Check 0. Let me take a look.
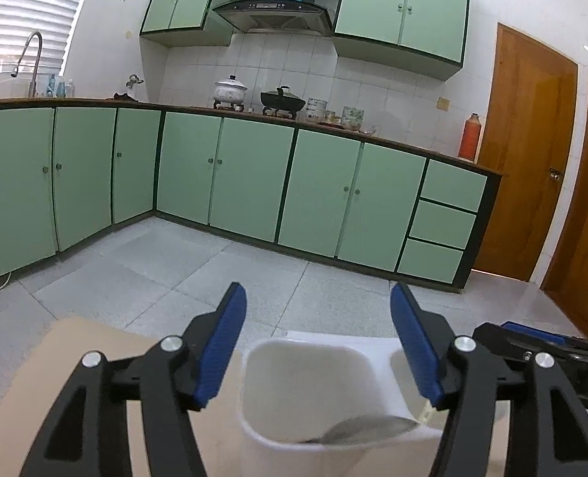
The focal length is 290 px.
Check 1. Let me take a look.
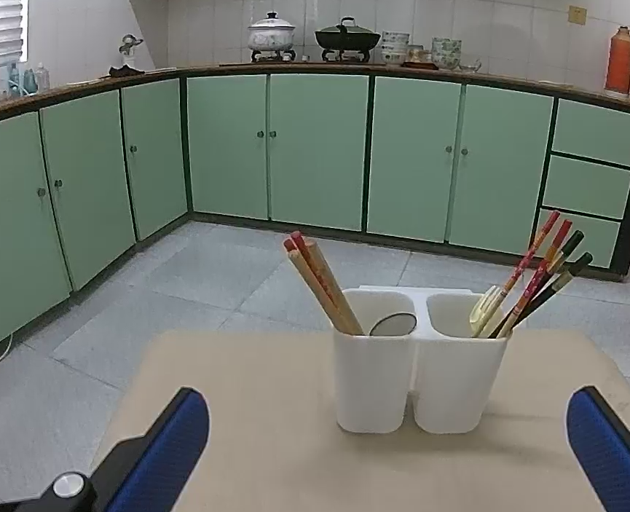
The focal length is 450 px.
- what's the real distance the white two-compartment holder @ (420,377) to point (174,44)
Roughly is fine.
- Close to 2.7 metres.
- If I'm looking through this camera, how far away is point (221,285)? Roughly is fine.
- Approximately 1.7 metres.
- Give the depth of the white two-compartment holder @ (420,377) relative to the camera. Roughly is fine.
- Close to 0.4 metres.
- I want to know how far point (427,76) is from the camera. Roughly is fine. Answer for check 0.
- 1.6 metres, roughly.
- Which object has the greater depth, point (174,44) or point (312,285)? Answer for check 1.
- Point (174,44) is the farther one.
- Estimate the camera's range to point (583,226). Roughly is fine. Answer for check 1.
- Depth: 1.6 metres.
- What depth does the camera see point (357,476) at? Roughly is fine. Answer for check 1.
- It's roughly 0.3 metres from the lens.
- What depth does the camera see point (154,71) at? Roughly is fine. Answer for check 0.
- It's 2.0 metres away.
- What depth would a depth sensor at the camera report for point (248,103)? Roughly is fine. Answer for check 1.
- Its depth is about 1.9 metres.
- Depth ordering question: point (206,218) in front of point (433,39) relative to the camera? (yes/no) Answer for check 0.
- No
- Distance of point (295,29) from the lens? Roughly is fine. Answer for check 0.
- Estimated at 1.7 metres.
